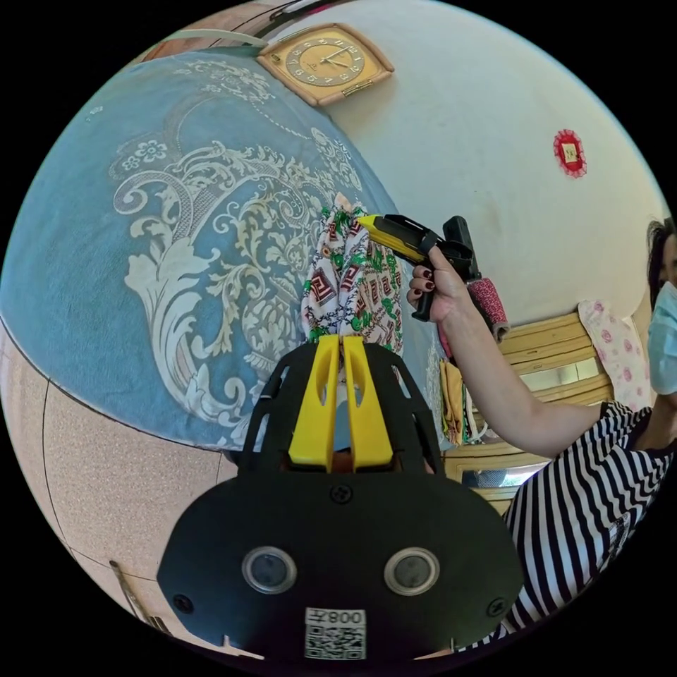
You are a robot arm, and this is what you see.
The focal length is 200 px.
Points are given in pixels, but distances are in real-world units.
straight-line distance the spot at (190, 460) to the spot at (314, 183) - 0.768 m
straight-line distance the spot at (390, 189) to the spot at (264, 275) - 0.856 m
straight-line distance the spot at (239, 194) to the spot at (457, 199) - 0.956 m
the spot at (190, 460) distance to camera - 0.428 m
farther item, the spot at (390, 189) vs the spot at (264, 275) - the spot at (390, 189)
farther object (the spot at (460, 410) | the spot at (239, 194)) - the spot at (460, 410)
farthest of the spot at (457, 199) and the spot at (314, 183) - the spot at (457, 199)
